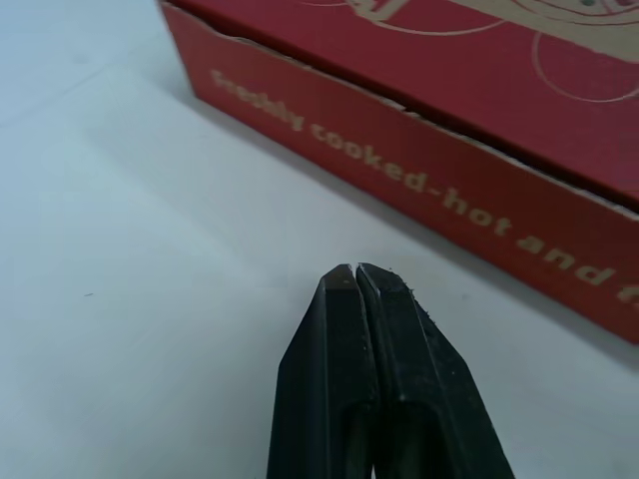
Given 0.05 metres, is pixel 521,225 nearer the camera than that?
No.

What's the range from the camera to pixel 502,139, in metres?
0.088 metres.

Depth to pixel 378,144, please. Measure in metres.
0.111 metres.

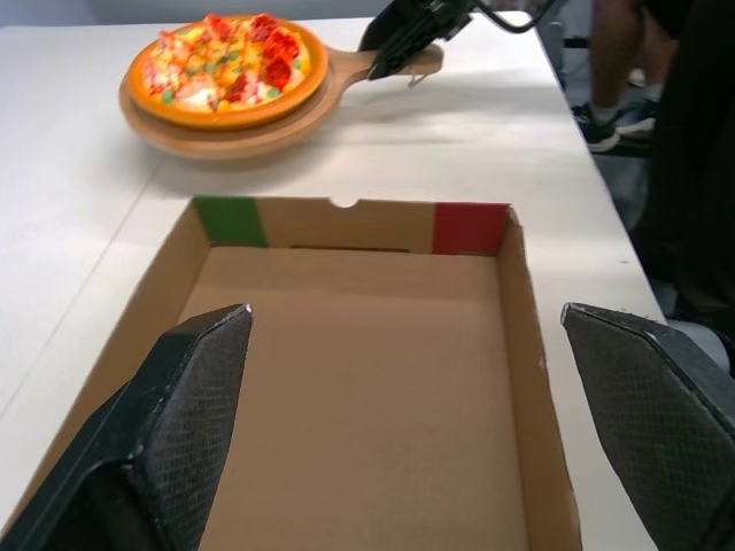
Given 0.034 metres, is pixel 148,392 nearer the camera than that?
No.

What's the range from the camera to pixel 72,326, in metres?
0.301 metres.

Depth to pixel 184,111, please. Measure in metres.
0.345 metres.

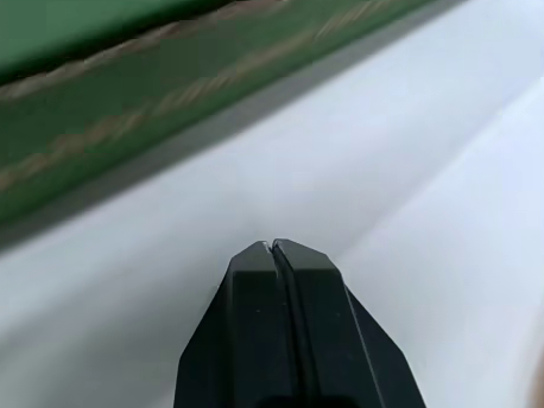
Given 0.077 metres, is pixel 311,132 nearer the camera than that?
No.

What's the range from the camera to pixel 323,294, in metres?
0.071 metres.

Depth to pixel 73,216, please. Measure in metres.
0.104 metres.

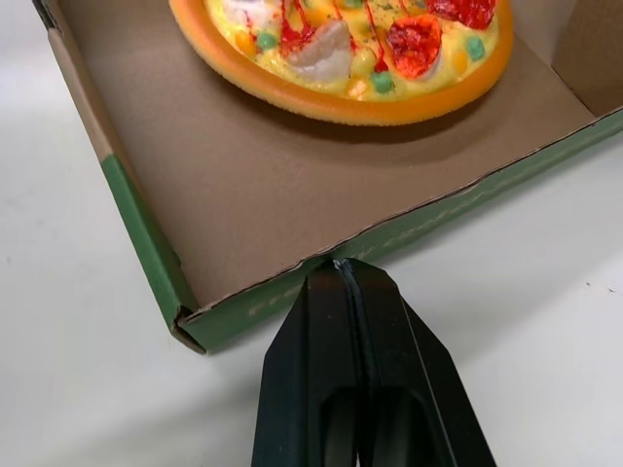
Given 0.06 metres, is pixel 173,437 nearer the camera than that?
No.

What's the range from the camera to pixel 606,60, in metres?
0.179 metres.

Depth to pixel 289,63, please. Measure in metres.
0.146 metres.

